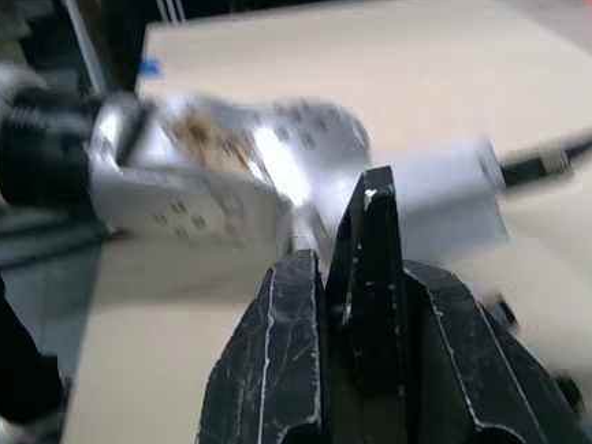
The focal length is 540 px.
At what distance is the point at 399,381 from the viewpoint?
7.5 centimetres

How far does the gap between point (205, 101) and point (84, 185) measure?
0.202ft

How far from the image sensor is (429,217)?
0.133 meters

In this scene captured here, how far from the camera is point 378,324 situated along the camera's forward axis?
74 millimetres

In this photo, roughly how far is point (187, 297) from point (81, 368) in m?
0.056

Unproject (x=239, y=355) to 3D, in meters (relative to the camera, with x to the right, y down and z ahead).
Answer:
(-0.007, 0.017, 0.067)

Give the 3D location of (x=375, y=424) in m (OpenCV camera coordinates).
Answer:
(0.012, 0.030, 0.078)

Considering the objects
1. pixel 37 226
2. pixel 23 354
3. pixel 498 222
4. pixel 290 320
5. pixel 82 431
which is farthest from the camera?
pixel 23 354

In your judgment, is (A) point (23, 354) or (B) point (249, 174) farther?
(A) point (23, 354)

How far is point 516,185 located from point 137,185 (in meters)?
0.147

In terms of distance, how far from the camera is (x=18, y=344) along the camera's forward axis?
0.895m

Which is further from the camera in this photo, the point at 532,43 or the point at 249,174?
the point at 532,43

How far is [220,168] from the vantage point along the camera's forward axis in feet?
0.710

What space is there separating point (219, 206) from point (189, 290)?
0.063m

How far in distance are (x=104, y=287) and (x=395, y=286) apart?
230 millimetres

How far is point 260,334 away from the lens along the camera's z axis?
0.229 feet

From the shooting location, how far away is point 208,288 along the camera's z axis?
10.48 inches

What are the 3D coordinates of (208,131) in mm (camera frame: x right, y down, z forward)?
(-36, -37, 222)

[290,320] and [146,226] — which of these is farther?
[146,226]

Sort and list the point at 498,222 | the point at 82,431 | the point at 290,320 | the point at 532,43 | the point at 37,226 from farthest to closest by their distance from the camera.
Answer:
the point at 532,43 > the point at 37,226 > the point at 82,431 > the point at 498,222 > the point at 290,320

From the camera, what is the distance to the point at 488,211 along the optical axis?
131 mm

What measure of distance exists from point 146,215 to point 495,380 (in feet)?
0.630

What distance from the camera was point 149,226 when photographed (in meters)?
0.237
